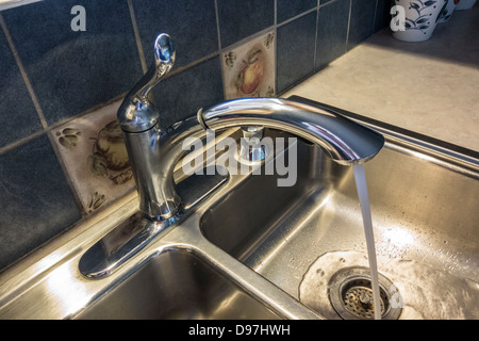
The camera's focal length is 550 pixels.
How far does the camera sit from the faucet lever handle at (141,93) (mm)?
That's 581 mm.
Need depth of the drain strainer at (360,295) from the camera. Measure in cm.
About 77.6 cm.
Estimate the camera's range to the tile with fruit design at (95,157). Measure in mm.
That's 661 mm.
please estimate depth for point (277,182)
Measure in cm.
It's about 82.3 cm away.
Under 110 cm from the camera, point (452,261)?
yes
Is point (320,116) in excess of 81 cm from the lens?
no
